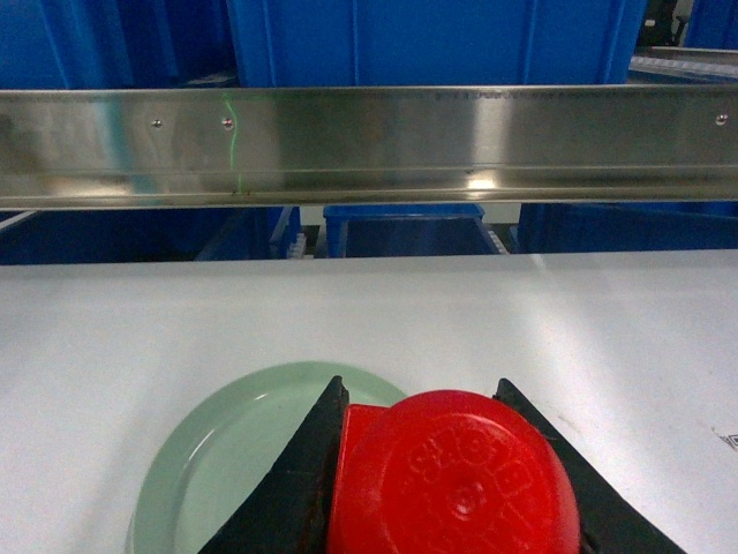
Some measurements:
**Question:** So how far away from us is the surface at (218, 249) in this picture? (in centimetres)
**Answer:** 64.3

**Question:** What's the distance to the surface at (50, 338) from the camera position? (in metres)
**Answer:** 0.396

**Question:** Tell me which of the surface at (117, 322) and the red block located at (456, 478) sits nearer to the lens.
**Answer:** red block located at (456, 478)

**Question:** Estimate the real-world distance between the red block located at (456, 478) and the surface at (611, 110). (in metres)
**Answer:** 0.396

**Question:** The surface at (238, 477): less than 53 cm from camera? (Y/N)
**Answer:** Y

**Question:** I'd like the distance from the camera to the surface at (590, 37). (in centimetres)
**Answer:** 35.5

